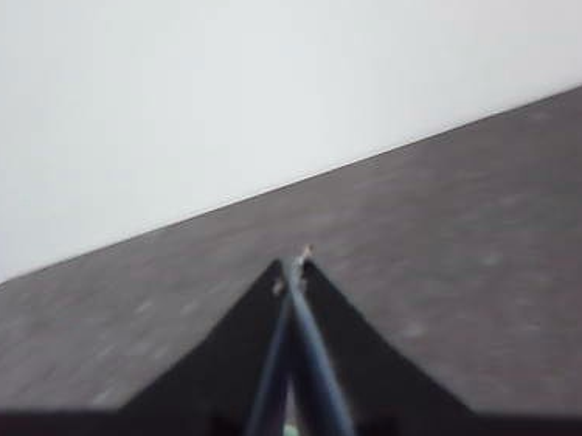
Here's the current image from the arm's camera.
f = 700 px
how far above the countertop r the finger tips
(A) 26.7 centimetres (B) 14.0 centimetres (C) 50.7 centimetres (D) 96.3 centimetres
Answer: A
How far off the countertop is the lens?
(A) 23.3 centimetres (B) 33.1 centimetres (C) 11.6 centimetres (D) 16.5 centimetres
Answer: B
